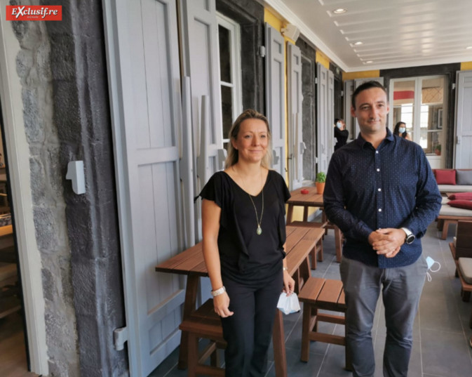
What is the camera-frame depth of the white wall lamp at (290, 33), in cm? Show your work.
Opposite edges: (281, 27), (298, 37)
Physical size across the view ~ 22.7 cm
Size in pixels = sqrt((298 - 281)**2 + (37 - 27)**2) = 20 px
Focal length ~ 380 px
Depth = focal length * physical size / size in pixels = 380 * 22.7 / 20 = 431.3 cm
